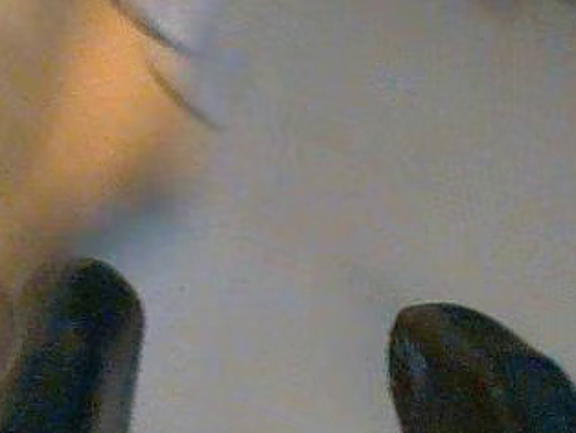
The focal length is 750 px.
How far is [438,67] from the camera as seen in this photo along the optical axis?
35.25 inches

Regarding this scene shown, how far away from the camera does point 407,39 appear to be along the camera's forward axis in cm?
89.8

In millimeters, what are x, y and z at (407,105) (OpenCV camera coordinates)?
(130, -121, 861)

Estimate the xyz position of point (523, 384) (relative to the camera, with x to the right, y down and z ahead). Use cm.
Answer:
(2.3, 1.7, 7.6)

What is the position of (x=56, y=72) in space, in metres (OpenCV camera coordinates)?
(-0.130, -0.081, 0.413)

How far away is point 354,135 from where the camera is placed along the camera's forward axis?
0.833 meters

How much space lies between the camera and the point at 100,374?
71mm

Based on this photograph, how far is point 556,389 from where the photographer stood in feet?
0.246

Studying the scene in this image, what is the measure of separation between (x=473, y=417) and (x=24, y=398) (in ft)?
0.149

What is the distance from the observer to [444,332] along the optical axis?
3.64 inches

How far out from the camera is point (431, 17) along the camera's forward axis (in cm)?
92.7

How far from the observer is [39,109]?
0.417 meters

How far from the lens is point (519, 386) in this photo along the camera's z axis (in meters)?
0.075
